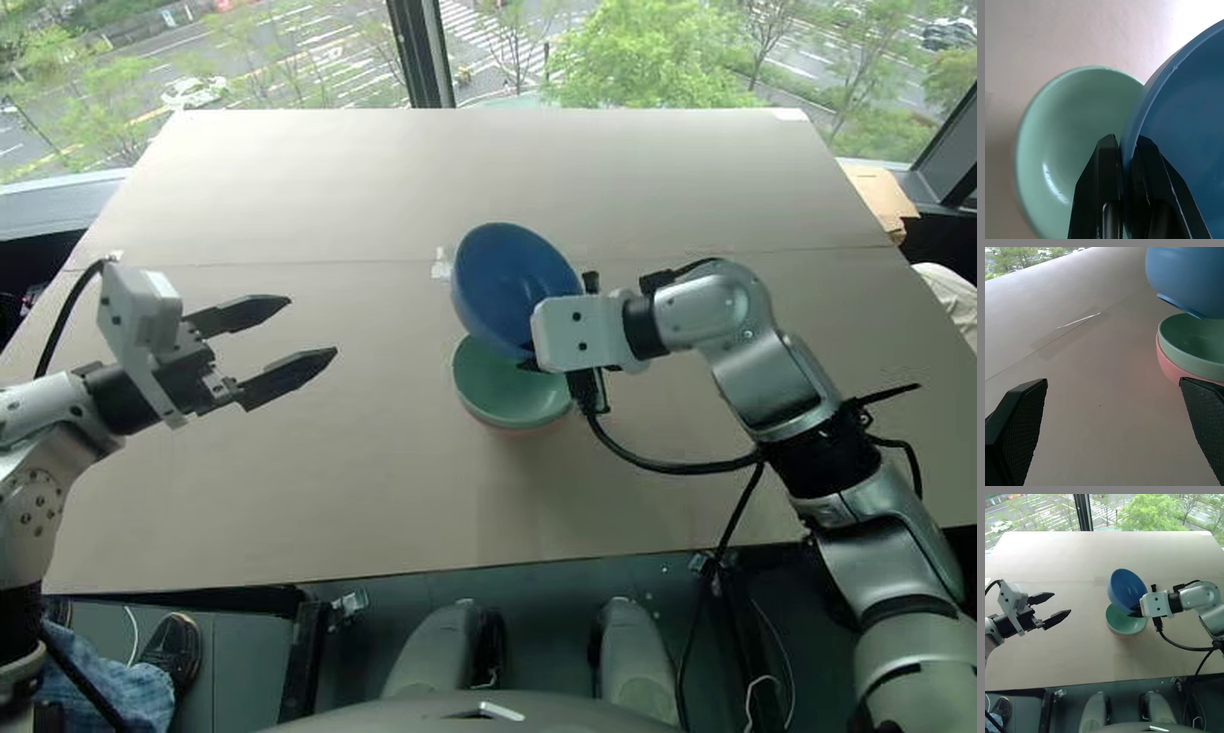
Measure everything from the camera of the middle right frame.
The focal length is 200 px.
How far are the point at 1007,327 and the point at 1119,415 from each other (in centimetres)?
28.9

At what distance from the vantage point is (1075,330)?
36.7 centimetres

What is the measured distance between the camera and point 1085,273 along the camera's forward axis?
576 mm

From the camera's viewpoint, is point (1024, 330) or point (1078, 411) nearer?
point (1078, 411)

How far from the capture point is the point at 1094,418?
0.765 ft

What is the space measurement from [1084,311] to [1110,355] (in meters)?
0.15

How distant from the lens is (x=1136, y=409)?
24.2 cm

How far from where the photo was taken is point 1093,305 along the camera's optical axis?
1.421 feet

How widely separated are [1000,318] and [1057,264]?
0.34 m

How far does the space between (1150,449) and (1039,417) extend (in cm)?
15.4

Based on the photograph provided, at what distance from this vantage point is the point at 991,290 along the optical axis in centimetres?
51.1

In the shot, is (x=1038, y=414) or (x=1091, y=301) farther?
(x=1091, y=301)

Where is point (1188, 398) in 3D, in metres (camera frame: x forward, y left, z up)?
(0.096, -0.041, -0.016)

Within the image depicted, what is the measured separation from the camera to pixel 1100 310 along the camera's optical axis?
1.371 feet

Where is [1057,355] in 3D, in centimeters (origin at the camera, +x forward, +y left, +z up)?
(31.7, 7.7, 1.7)

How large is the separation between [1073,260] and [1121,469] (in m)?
0.68

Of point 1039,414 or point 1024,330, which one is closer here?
point 1039,414

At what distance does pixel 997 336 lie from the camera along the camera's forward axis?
1.188ft

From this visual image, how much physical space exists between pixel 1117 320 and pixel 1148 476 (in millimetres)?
282

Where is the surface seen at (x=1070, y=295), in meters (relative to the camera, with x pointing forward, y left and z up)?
(0.474, 0.083, 0.173)

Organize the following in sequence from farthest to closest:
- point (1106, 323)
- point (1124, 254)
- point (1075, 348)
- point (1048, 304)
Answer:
point (1124, 254)
point (1048, 304)
point (1106, 323)
point (1075, 348)

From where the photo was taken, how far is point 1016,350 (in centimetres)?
32.9

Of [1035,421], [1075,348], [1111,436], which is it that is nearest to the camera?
[1035,421]
